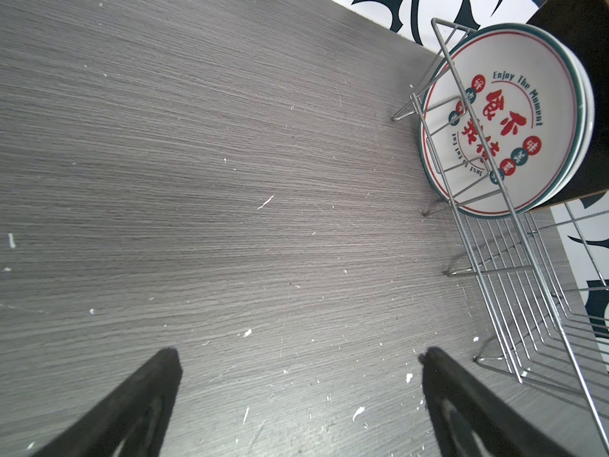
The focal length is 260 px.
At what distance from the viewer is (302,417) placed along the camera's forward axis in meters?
0.23

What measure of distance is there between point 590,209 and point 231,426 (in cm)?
80.6

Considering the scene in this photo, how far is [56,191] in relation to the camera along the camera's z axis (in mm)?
183

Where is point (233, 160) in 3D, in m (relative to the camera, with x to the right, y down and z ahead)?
(-0.072, -0.065, 0.256)

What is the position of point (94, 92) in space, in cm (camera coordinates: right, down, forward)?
(-18.1, -10.9, 20.9)

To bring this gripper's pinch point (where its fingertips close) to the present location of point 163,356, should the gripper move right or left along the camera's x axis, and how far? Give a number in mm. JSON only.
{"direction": "left", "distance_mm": 47}

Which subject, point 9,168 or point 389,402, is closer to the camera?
point 9,168

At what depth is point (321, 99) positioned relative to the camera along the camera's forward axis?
336mm

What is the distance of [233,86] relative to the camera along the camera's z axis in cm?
27.7

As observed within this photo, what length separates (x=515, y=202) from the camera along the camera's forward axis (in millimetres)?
285

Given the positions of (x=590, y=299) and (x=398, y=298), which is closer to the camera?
(x=398, y=298)

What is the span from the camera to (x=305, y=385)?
0.24 meters

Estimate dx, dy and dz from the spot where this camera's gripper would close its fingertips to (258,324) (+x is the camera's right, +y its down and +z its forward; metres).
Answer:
(-0.038, 0.033, 0.136)

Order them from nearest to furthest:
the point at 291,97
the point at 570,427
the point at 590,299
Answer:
the point at 291,97
the point at 570,427
the point at 590,299

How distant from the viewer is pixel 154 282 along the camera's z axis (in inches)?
7.88

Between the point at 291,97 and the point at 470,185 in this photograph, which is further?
the point at 470,185

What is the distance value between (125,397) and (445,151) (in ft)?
1.36

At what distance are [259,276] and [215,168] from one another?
0.351 ft

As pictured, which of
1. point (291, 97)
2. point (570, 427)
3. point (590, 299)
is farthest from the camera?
point (590, 299)

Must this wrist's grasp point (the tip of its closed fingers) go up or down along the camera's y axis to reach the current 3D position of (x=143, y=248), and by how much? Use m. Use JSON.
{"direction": "up", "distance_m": 0.033}

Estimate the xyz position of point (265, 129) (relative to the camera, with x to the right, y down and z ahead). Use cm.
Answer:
(-4.4, -10.5, 28.2)

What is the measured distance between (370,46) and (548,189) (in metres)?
0.32

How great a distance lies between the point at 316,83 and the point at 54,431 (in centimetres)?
38.9

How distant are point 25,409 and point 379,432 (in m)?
0.28

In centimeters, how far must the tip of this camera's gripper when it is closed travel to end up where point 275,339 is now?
14.9

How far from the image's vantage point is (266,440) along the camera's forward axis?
21.3cm

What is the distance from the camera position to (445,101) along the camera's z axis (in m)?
0.35
